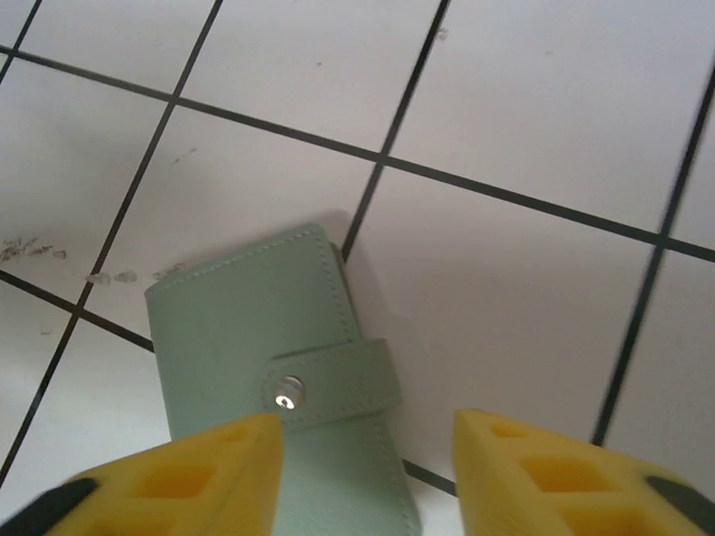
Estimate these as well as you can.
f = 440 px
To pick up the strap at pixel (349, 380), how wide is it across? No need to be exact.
2 cm or so.

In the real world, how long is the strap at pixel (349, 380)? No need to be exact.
Approximately 4 cm.

